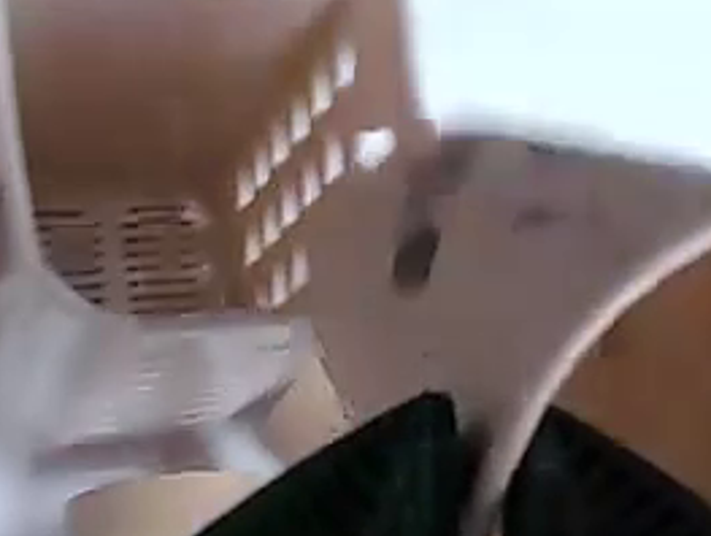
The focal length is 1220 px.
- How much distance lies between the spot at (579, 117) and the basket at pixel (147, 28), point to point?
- 19.9 cm
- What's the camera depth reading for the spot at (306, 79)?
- 29.0 cm
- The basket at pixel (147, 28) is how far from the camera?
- 27.2 cm
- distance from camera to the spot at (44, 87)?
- 29.4 cm
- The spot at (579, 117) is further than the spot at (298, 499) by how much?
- 31.2 cm
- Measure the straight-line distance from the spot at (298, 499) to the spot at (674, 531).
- 3.5 cm
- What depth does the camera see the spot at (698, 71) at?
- 45.4 cm
